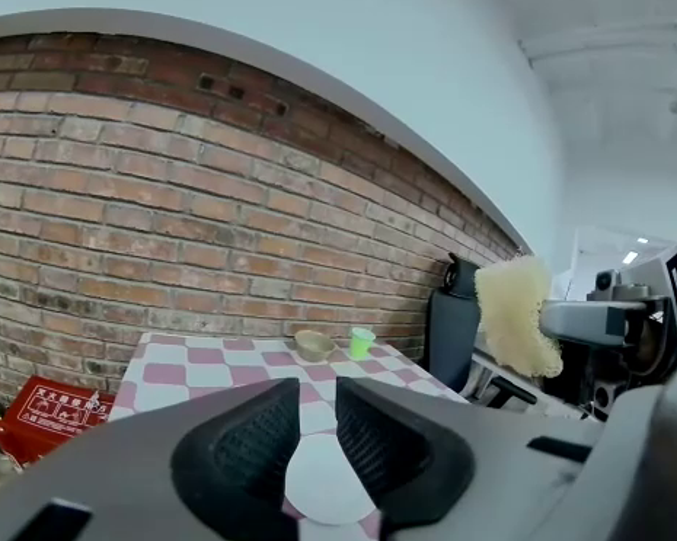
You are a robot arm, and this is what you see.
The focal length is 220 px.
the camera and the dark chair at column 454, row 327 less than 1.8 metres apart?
yes
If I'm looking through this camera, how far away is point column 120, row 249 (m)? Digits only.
0.375
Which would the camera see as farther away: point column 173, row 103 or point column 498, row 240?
point column 498, row 240
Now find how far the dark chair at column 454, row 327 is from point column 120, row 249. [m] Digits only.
1.180
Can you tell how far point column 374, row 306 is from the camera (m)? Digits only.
0.825
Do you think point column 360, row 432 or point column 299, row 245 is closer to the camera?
point column 360, row 432
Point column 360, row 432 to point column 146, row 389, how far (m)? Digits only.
0.430
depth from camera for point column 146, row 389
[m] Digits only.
0.285
